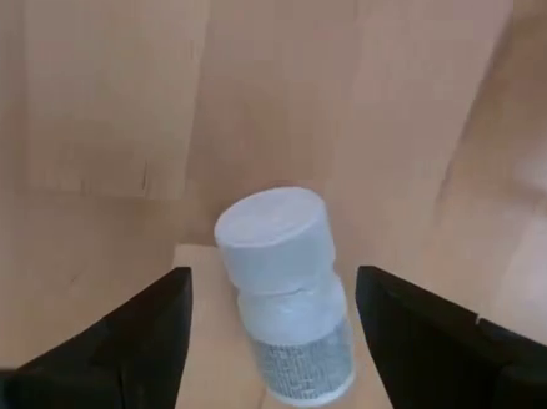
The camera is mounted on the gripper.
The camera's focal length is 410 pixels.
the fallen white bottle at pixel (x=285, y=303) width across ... 3cm
